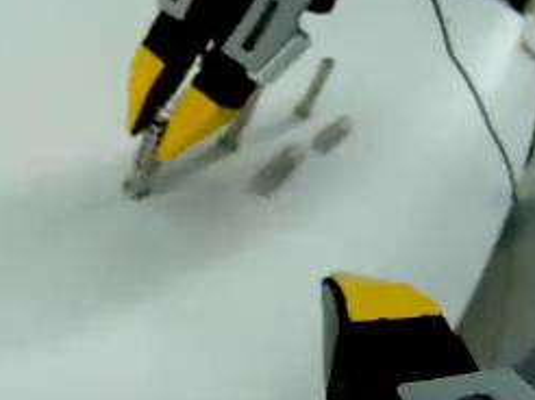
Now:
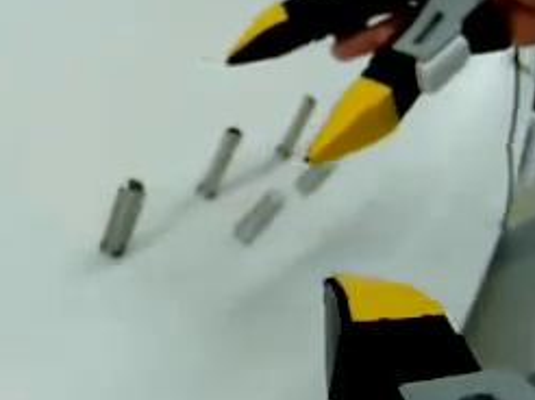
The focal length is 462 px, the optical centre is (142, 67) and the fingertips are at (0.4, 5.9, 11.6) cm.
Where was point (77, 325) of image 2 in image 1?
[89, 276]
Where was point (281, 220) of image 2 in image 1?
[298, 176]
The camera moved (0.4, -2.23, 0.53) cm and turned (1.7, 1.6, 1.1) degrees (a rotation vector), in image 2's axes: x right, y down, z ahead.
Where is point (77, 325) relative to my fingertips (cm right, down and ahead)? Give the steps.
Same point in image 1: (89, 276)
Lens distortion: too large to triangulate
Depth ~ 21.5 cm
Right of the camera ~ -3.4 cm
Down from the camera ~ 13.6 cm
From the fingertips = (right, down, depth) - fingertips = (-3.4, 13.6, 21.5) - (0.4, 5.9, 11.6) = (-3.8, 7.7, 9.9) cm
Between the fingers? no
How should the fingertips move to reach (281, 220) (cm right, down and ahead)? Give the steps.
Same point in image 1: (298, 176)
Lens distortion: too large to triangulate
Depth ~ 31.5 cm
Right of the camera ~ 10.2 cm
Down from the camera ~ 11.2 cm
From the fingertips = (right, down, depth) - fingertips = (10.2, 11.2, 31.5) - (0.4, 5.9, 11.6) = (9.8, 5.3, 19.9) cm
Between the fingers? no
